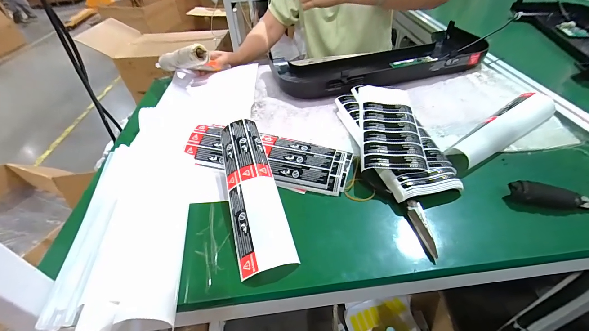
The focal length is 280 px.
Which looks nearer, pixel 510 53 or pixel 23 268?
pixel 23 268

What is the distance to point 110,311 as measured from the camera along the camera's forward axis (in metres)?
0.26

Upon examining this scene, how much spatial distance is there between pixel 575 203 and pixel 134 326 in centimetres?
51.9

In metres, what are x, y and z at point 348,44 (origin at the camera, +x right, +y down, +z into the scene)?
(0.168, -0.378, 0.865)

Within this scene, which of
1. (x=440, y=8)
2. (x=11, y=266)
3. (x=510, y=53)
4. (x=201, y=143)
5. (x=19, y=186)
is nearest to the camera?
(x=11, y=266)

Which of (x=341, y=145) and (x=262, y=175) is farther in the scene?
(x=341, y=145)

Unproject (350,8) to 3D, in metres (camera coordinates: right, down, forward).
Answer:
(0.167, -0.465, 0.821)

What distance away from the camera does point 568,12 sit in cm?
82.9

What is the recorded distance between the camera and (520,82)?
570 mm

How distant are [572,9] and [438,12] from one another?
1.31m

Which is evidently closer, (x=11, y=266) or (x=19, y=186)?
(x=11, y=266)

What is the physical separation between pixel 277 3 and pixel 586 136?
823mm

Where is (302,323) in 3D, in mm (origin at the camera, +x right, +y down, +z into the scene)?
(32, 634, 1113)

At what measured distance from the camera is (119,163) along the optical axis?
1.458ft

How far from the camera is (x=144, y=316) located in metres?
0.27

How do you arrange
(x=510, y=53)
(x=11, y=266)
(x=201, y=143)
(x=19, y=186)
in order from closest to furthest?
(x=11, y=266), (x=201, y=143), (x=510, y=53), (x=19, y=186)

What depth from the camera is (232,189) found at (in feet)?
1.23

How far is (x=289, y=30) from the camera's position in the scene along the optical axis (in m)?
2.13

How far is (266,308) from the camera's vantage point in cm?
99.3

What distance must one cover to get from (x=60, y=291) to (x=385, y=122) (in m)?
0.47

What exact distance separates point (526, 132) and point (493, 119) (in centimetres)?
6.1

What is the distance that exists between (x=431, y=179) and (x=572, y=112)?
340 mm

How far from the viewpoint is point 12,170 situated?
1.44 meters
